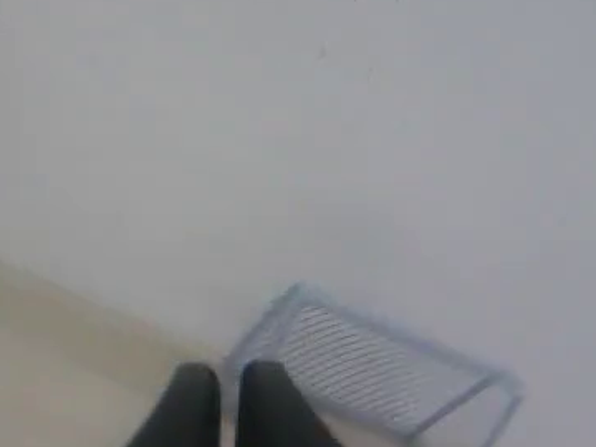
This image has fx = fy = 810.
How much distance separates the camera from the goal at (386, 378)?
[a] 121.8cm
[b] 74.7cm
=> [b] 74.7cm
which one is more distant the spot at pixel (593, 194) or the spot at pixel (116, 371)
[a] the spot at pixel (593, 194)
[b] the spot at pixel (116, 371)
=> [a] the spot at pixel (593, 194)
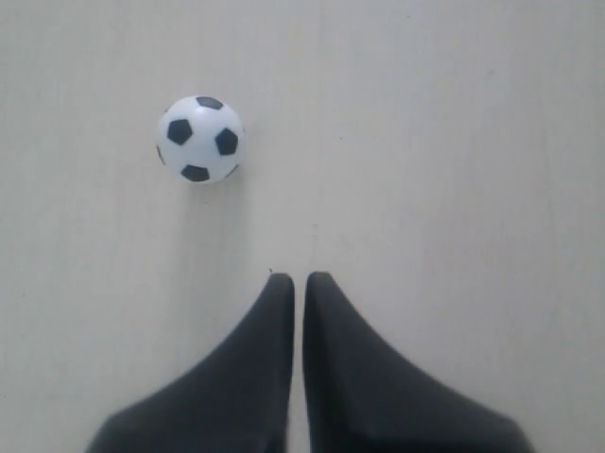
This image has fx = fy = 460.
How much distance separates the camera from the soccer ball at (198, 139)?
[a] 7.8cm
[b] 3.6cm
[c] 16.9cm
=> [c] 16.9cm
which one is more distant the spot at pixel (184, 89) or the spot at pixel (317, 314)
[a] the spot at pixel (317, 314)
[b] the spot at pixel (184, 89)
=> [b] the spot at pixel (184, 89)
